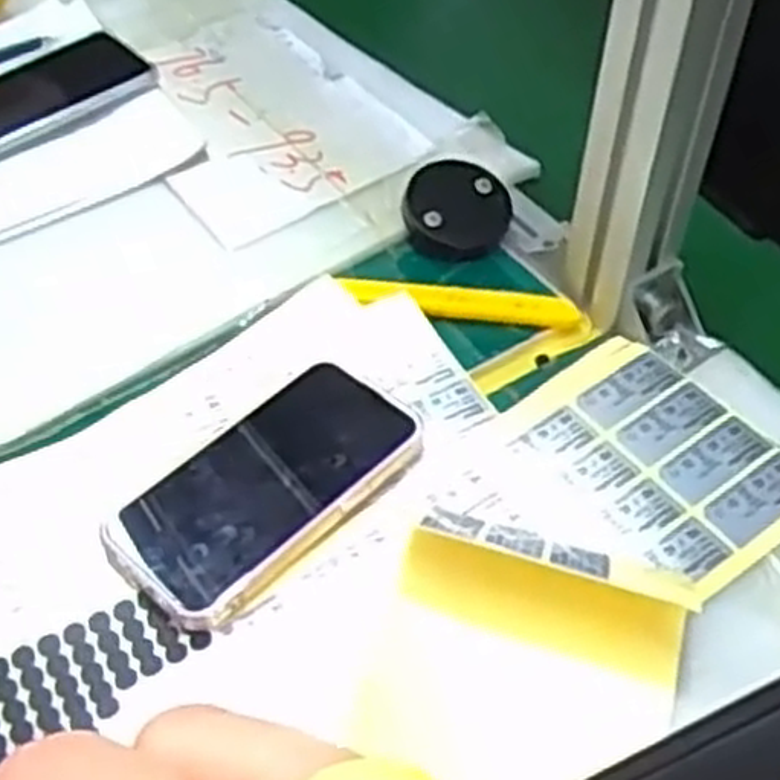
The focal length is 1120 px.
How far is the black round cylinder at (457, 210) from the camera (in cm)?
63.7
